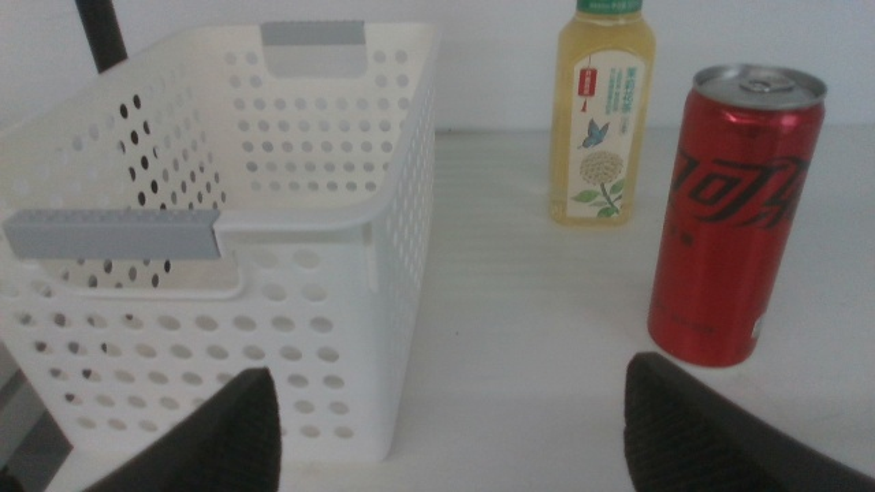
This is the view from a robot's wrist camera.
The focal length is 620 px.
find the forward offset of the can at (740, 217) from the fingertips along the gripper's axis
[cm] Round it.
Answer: roughly 16 cm
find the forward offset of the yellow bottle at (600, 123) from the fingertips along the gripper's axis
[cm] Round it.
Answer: roughly 32 cm
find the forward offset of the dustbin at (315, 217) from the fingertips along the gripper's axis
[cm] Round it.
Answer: roughly 8 cm
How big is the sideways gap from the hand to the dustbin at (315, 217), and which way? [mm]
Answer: 42 mm to the left
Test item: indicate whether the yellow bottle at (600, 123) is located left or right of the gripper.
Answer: right
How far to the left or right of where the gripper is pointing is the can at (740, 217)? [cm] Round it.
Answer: 13 cm to the right
